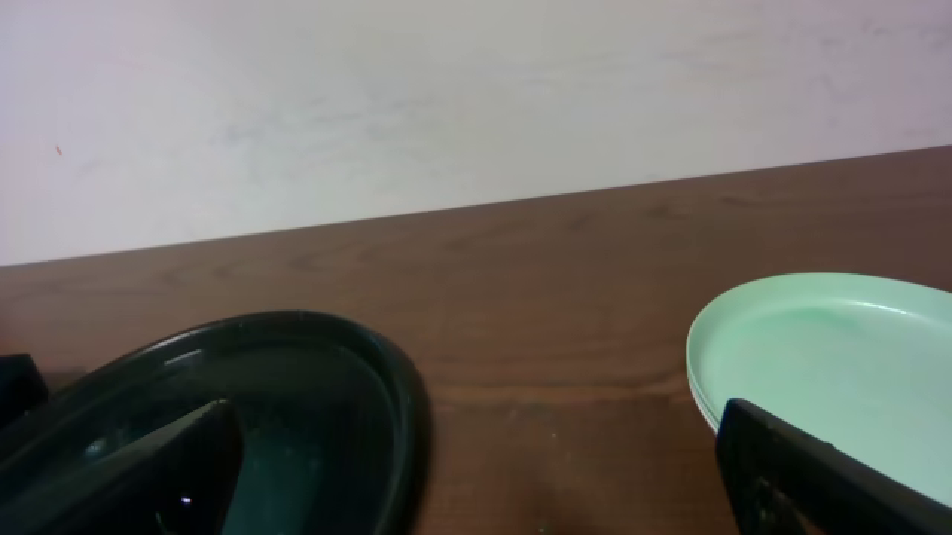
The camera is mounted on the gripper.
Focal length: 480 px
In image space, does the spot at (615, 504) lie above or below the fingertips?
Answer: Below.
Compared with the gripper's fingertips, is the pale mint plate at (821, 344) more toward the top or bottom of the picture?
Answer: Top.
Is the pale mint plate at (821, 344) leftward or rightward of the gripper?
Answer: Right.
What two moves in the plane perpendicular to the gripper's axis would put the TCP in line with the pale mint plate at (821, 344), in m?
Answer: Right by 0.220 m / down by 0.100 m.
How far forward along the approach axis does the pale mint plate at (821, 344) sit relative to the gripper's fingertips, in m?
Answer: 0.184 m.
